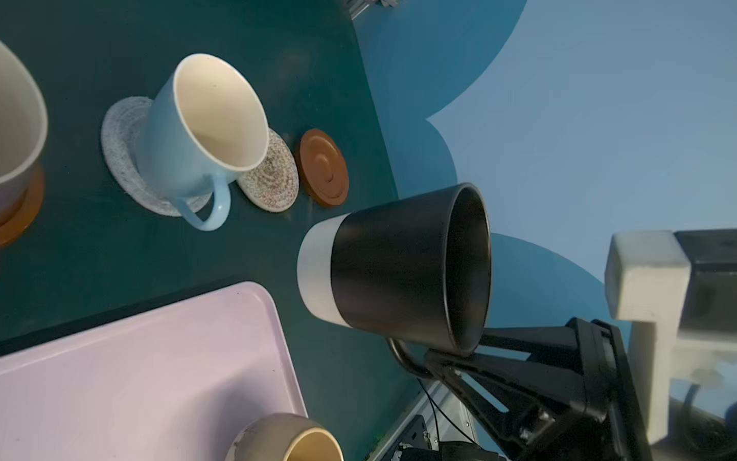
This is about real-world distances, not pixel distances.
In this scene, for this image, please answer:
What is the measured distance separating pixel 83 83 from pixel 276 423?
316mm

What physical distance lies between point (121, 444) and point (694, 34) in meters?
0.80

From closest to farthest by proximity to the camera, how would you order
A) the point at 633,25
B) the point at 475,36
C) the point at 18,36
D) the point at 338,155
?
the point at 18,36 < the point at 338,155 < the point at 633,25 < the point at 475,36

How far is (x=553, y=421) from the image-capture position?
193mm

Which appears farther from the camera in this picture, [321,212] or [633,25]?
[633,25]

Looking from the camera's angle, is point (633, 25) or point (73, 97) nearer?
point (73, 97)

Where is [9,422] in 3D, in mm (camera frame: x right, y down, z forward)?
(-229, 113, 175)

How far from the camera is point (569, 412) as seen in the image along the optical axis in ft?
0.61

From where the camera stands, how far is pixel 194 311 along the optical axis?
298mm

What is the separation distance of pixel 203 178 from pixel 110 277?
10.8 cm

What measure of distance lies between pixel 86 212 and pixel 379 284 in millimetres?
242

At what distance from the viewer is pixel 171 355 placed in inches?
10.61

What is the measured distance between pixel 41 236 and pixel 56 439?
13.5 cm

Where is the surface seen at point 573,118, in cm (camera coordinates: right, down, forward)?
(31.5, -15.8, 62.1)

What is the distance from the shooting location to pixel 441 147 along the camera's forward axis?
702 mm

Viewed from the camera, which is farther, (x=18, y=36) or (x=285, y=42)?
(x=285, y=42)

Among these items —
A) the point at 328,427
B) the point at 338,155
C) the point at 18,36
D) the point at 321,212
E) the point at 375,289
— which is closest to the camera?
the point at 375,289

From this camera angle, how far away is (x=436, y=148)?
0.70 m

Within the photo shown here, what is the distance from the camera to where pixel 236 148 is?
0.985 ft

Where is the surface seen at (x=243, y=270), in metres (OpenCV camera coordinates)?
(-0.138, 0.042, 0.358)

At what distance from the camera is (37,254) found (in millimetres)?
214

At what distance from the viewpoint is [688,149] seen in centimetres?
56.9

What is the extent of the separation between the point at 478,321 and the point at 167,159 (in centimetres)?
25.0
